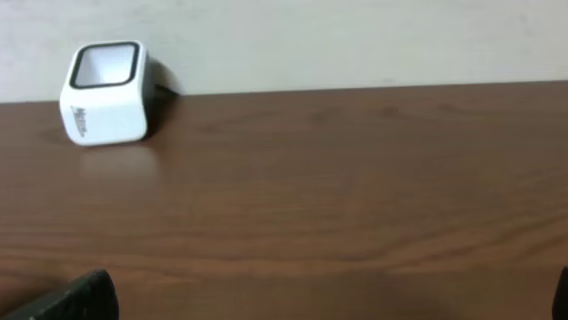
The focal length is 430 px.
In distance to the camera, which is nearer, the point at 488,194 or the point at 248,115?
the point at 488,194

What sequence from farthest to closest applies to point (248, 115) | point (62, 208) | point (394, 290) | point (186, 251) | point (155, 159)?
point (248, 115) > point (155, 159) > point (62, 208) > point (186, 251) > point (394, 290)

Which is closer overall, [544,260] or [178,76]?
[544,260]

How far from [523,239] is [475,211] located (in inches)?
1.78

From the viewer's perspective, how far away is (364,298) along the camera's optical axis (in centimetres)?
29.7

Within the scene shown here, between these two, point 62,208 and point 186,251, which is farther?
point 62,208

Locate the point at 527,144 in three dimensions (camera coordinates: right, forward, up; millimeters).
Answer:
(258, 433, 16)

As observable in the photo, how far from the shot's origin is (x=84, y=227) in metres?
0.394

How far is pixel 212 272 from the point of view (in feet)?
1.094

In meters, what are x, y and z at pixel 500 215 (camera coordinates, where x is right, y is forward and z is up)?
(0.184, 0.349, -0.047)

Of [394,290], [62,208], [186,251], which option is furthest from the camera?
[62,208]

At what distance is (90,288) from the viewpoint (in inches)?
3.50

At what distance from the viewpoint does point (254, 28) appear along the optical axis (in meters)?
0.553

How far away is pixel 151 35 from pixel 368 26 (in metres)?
0.278

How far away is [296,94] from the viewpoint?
58.7cm

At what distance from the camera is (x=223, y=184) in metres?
0.427

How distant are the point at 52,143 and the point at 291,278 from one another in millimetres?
358

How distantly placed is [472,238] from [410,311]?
0.091 m

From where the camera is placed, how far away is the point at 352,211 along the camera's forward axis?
37.4cm

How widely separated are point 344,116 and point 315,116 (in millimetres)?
36

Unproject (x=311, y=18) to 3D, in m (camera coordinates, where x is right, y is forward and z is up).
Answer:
(0.036, 0.539, 0.178)

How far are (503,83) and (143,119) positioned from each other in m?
0.461

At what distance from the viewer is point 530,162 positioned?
0.407 metres
